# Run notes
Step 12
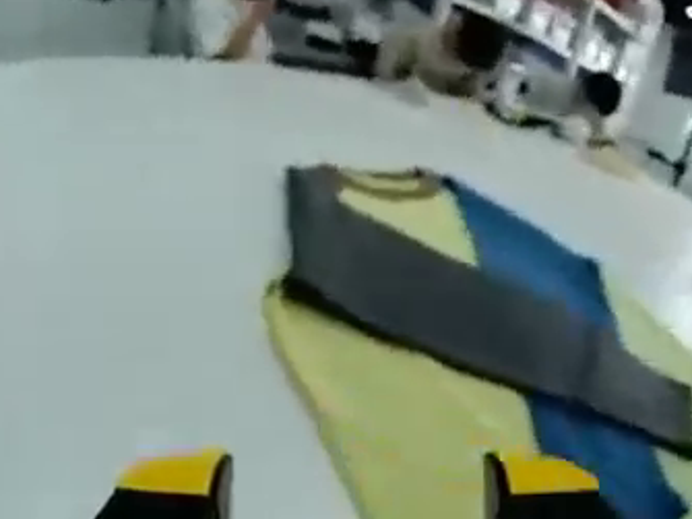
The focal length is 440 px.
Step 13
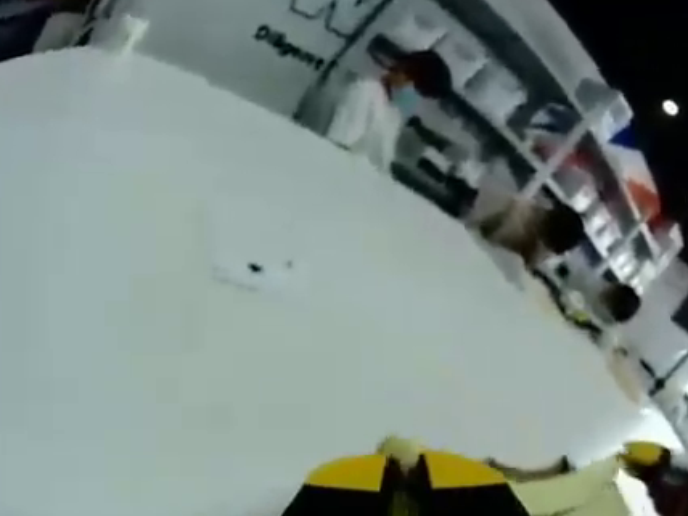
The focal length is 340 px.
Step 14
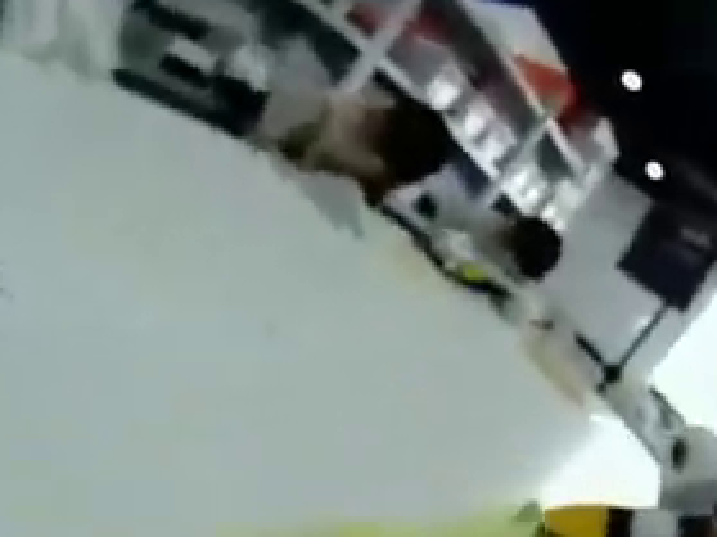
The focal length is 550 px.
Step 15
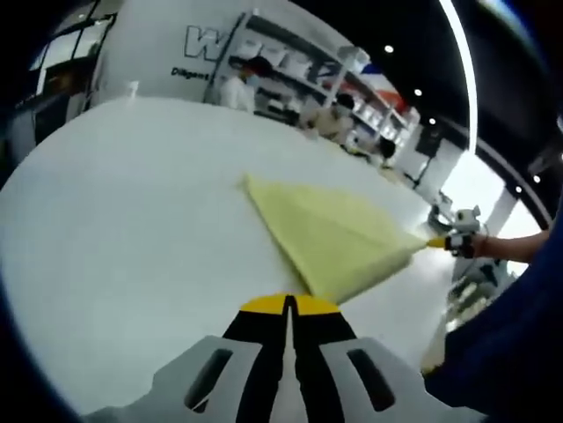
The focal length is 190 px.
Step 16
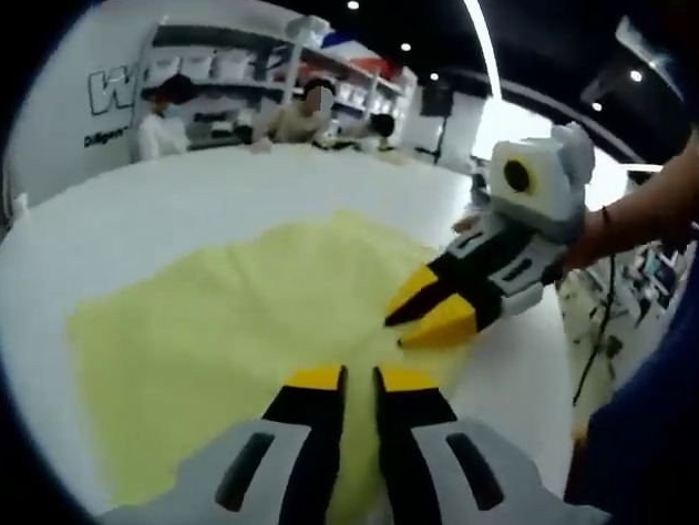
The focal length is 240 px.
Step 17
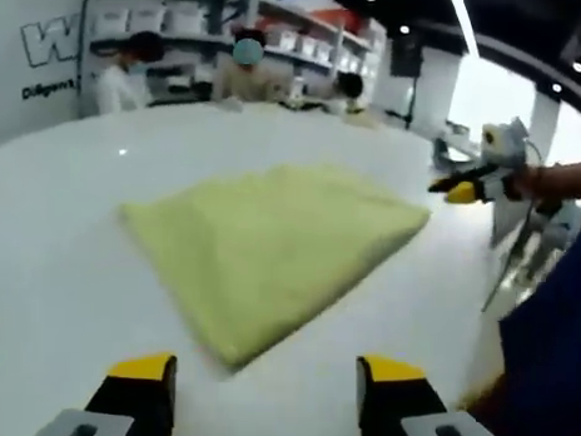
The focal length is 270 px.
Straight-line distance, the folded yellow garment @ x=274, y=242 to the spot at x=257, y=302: 80 millimeters.
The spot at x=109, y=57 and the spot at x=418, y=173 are 2716 millimeters apart.
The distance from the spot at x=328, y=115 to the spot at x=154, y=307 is 1381 millimeters.
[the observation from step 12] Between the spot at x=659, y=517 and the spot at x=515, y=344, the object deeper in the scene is the spot at x=515, y=344.
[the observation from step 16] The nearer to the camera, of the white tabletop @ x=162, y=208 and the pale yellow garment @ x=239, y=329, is the pale yellow garment.
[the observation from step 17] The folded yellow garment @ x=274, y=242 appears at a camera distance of 255 millimeters.
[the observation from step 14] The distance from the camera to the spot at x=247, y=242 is 441 millimeters.
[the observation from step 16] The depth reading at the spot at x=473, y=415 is 109 millimeters.
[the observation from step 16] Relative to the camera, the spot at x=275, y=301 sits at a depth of 169 millimeters.
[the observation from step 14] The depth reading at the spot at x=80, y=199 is 310 millimeters.
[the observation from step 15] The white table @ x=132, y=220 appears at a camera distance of 145 millimeters.
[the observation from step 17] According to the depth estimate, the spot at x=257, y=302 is 186 millimeters from the camera.
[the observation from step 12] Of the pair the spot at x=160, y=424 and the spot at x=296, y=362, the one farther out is the spot at x=296, y=362.
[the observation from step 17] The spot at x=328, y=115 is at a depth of 1359 millimeters.
